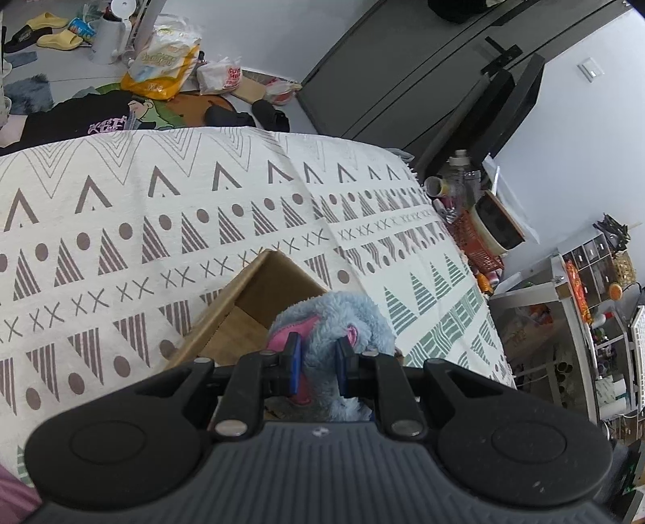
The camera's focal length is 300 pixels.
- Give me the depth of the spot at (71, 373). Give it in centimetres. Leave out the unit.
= 17
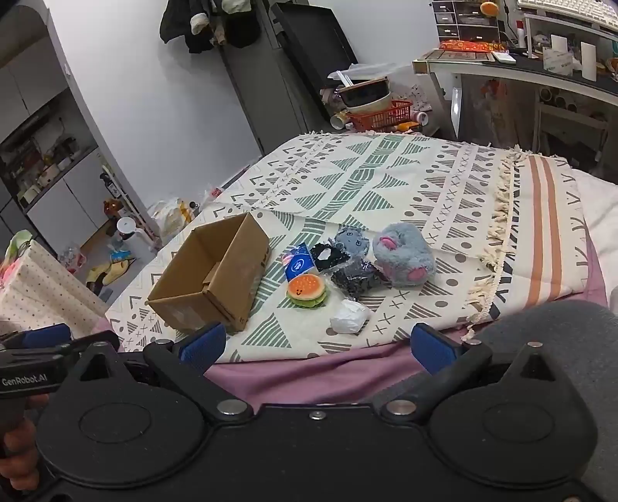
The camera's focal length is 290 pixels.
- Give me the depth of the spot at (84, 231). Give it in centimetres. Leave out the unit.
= 201
